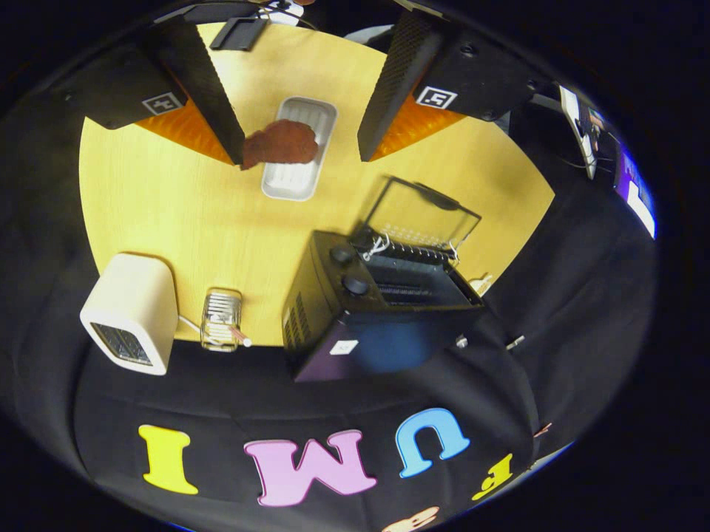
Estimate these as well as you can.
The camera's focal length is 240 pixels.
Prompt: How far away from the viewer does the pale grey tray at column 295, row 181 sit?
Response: 29.7 cm

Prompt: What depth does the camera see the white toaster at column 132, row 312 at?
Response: 21.5 cm

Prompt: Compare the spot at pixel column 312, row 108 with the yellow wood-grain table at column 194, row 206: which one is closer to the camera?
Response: The spot at pixel column 312, row 108

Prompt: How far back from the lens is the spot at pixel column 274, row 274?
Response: 43.3 cm

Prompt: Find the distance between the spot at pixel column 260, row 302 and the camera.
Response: 47.9 cm

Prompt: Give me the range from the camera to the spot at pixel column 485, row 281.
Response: 71.4 cm

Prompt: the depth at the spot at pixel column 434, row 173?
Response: 38.8 cm

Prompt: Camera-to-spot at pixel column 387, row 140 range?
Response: 11.5 cm

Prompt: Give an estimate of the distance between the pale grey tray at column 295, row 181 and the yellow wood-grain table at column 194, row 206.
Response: 15.7 cm

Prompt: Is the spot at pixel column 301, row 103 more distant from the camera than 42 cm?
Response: No

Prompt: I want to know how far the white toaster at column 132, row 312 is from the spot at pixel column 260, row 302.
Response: 28.1 cm

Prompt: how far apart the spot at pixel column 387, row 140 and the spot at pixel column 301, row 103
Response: 20.8 cm

